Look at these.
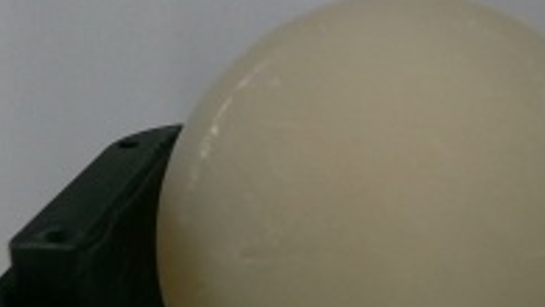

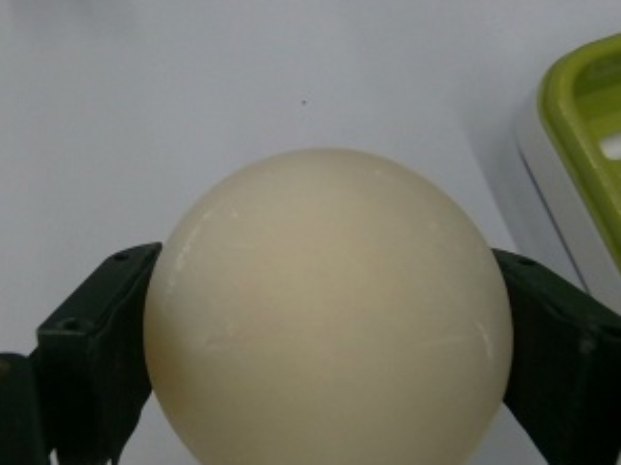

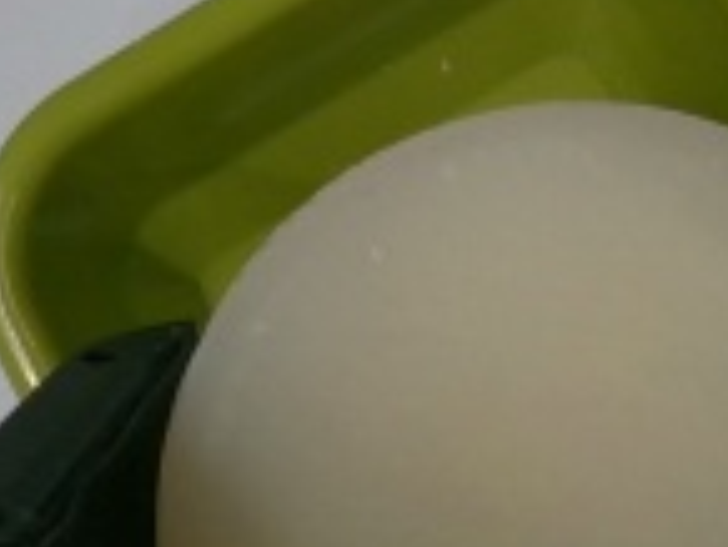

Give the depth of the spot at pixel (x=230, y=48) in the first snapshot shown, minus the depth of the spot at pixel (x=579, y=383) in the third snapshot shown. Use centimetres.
4.4 centimeters
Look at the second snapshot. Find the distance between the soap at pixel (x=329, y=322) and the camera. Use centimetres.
7.2 centimeters
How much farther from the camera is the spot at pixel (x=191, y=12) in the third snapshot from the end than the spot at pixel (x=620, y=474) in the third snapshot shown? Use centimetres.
4.8 centimeters
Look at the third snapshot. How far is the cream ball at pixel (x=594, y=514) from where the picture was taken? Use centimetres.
7.3 centimeters
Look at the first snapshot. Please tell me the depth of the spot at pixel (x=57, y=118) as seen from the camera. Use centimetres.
12.4 centimeters
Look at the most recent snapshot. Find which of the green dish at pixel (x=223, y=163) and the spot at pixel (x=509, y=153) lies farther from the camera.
The green dish at pixel (x=223, y=163)
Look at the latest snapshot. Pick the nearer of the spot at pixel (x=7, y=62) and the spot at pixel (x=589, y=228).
The spot at pixel (x=589, y=228)
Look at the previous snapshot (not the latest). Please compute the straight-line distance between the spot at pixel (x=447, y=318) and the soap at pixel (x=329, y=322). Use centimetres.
1.9 centimeters
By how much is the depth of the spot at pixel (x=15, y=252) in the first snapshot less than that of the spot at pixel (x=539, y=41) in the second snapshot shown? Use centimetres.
13.4 centimeters
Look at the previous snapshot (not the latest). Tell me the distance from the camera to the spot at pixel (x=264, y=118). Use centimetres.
19.4 centimeters
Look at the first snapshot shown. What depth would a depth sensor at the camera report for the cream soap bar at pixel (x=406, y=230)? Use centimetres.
7.1 centimeters
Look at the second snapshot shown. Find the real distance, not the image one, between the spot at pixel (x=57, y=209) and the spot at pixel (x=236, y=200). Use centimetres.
14.6 centimeters
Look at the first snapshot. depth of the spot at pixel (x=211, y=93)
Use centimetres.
7.0 centimeters
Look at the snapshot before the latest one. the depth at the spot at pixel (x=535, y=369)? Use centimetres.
7.8 centimeters
